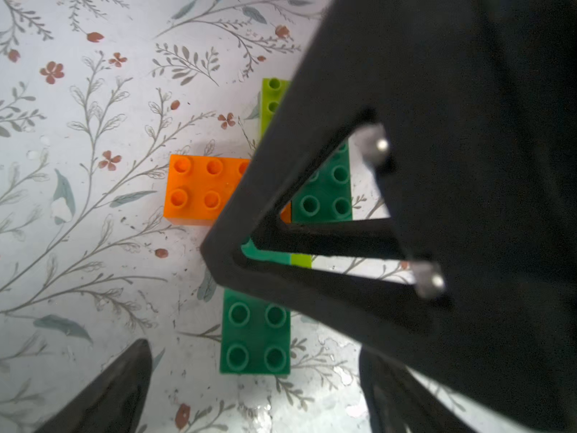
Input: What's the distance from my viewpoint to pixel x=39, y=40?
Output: 15.1 centimetres from the camera.
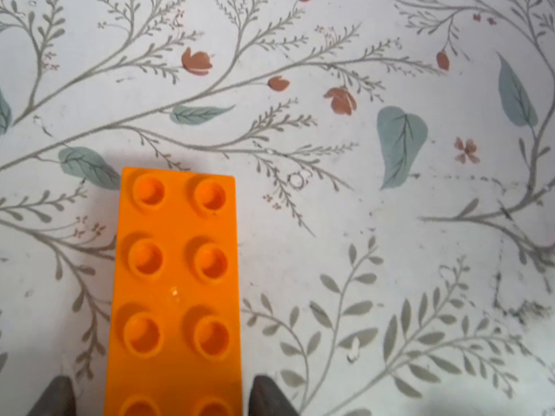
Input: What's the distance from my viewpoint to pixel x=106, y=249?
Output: 10.0 centimetres from the camera.
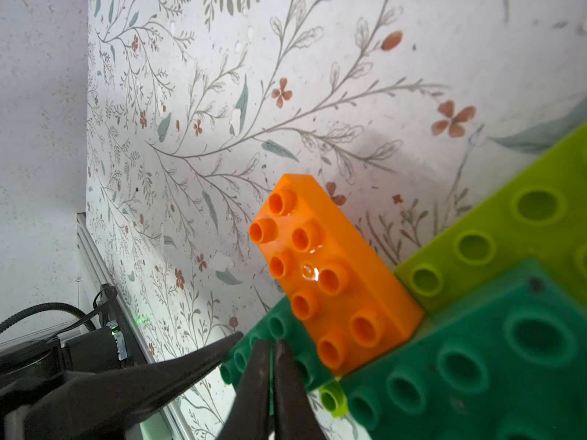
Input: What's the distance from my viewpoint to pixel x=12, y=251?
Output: 44.0 centimetres from the camera.
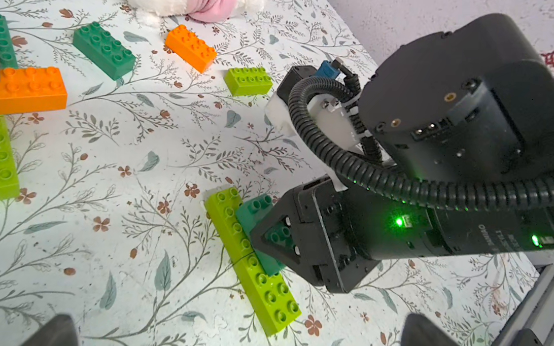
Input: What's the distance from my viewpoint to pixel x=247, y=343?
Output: 30.5 centimetres from the camera.
